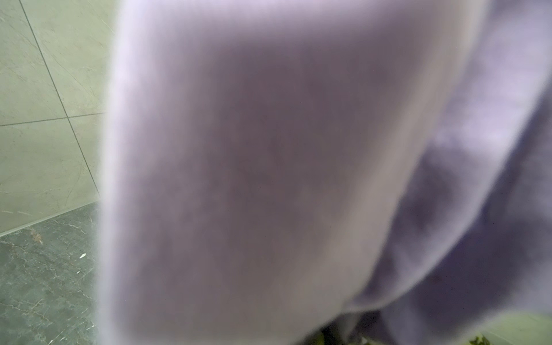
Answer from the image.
Depth ordering question: pixel <84, 276> in front of pixel <98, 219> relative to the camera? Write 1 for yes and 0 for no.

1

How far is it from pixel <39, 72> over to pixel <84, 174>? Measure in centimetres. Leave out the unit.

23

If I'm looking through this camera, how far away is pixel <85, 229>? Measure in centimetres. Leave out the unit.

42

